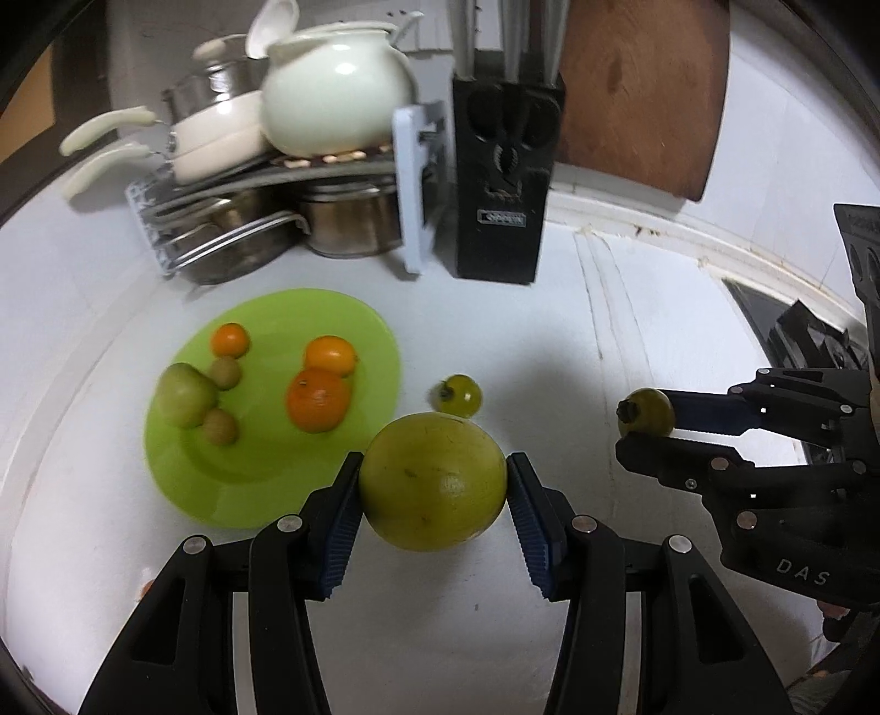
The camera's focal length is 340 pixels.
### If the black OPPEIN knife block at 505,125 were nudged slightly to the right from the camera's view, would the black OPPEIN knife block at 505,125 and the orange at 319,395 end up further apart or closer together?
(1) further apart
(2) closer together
(1)

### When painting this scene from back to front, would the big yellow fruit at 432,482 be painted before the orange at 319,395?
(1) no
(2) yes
(1)

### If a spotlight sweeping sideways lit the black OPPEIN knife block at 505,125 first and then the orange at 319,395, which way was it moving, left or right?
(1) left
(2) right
(1)

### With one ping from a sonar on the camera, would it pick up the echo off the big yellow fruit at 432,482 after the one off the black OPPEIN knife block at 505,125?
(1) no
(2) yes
(1)

